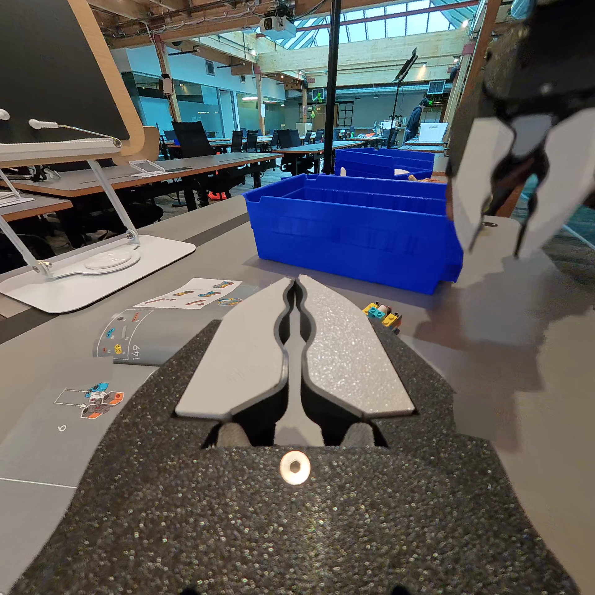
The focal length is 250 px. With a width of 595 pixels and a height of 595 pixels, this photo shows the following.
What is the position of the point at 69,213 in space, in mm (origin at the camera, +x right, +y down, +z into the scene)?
(-1405, -518, 1541)

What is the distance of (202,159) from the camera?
2632 mm

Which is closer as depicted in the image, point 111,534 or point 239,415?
point 111,534

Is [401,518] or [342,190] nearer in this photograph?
[401,518]

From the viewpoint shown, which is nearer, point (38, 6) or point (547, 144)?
point (547, 144)

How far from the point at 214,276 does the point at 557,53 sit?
0.371 m

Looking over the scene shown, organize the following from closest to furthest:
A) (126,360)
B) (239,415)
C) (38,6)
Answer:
(239,415), (126,360), (38,6)

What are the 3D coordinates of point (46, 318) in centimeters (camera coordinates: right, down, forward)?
(-28.5, 2.4, 28.4)

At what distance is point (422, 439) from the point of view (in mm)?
58

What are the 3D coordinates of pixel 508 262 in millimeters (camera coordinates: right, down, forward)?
(339, -57, 401)

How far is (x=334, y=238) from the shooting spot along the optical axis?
330 mm

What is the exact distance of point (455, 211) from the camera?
0.625 ft

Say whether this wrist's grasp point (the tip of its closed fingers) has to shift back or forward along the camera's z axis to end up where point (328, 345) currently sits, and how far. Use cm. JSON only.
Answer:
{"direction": "back", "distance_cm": 6.1}

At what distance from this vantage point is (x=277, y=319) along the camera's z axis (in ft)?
0.314

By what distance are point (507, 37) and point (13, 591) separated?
314mm

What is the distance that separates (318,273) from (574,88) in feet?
0.902

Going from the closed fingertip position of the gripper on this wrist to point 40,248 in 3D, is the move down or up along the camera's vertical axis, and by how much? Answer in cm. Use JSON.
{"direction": "up", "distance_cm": 24.9}

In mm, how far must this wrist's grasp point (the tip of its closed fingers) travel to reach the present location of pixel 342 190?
403

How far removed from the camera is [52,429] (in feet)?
0.527

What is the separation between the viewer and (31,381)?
213 mm

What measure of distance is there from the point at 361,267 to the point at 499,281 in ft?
0.648

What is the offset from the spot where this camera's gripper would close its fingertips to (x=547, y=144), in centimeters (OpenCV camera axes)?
(16.0, -8.8, 1.5)

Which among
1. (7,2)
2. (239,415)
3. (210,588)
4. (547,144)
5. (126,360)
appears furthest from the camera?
(7,2)

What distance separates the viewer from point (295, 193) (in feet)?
1.585

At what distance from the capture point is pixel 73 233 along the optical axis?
1611 millimetres

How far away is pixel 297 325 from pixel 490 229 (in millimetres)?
517

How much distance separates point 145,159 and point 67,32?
1.712 meters
